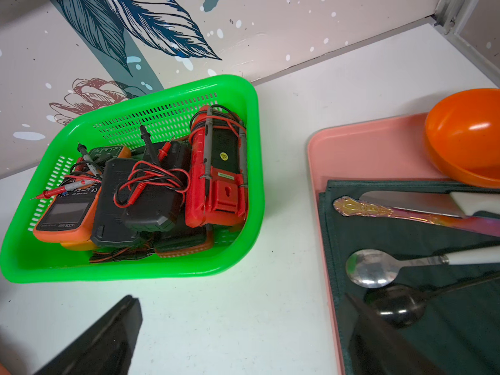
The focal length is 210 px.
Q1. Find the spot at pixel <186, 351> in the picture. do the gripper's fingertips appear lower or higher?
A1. Higher

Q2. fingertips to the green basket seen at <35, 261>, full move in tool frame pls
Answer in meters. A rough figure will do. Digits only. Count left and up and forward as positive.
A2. [0.29, -0.14, 0.16]

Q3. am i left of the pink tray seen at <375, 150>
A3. Yes

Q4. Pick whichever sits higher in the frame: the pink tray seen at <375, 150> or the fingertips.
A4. The pink tray seen at <375, 150>

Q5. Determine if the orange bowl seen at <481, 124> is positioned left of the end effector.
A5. No

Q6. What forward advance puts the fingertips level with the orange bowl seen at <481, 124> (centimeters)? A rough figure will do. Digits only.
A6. 19

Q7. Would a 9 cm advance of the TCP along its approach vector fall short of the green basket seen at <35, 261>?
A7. Yes

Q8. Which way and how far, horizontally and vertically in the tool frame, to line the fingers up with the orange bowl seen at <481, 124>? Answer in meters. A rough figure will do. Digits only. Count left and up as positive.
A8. [-0.28, 0.04]

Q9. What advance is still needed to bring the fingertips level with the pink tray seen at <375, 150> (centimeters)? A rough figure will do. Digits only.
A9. 23

